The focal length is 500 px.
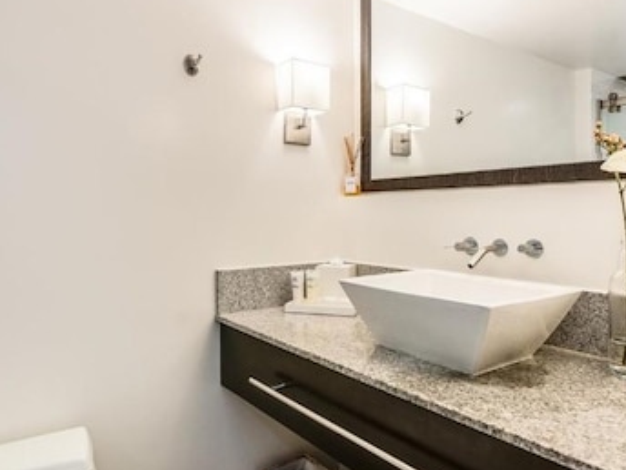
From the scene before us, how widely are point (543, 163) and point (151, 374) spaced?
136 cm

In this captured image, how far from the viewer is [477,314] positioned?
39.9 inches

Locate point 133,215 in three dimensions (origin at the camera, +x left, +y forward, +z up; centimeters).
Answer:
(56, 157, 7)

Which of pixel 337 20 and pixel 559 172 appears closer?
pixel 559 172

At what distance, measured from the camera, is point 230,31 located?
173cm

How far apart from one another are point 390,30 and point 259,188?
2.68 ft

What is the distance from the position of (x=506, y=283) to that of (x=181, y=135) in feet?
3.65

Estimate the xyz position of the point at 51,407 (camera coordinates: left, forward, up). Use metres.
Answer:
(0.74, 1.47, -0.48)

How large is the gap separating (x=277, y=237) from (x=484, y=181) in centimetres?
77

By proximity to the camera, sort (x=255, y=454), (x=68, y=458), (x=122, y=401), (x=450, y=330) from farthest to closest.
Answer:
1. (x=255, y=454)
2. (x=122, y=401)
3. (x=68, y=458)
4. (x=450, y=330)

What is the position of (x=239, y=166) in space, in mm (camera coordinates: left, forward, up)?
(263, 1782, 251)

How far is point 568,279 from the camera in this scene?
1.38 meters

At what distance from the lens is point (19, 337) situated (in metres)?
1.41

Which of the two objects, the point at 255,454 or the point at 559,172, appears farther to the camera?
the point at 255,454

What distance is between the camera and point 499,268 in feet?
5.10

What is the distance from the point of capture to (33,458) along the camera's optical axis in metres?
1.31

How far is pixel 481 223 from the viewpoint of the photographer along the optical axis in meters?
1.61

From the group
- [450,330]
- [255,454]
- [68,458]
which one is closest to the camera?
[450,330]

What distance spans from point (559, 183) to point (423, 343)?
0.62 meters

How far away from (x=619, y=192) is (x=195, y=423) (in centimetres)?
147

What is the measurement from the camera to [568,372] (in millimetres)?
1164

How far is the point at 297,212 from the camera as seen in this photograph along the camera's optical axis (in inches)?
76.8
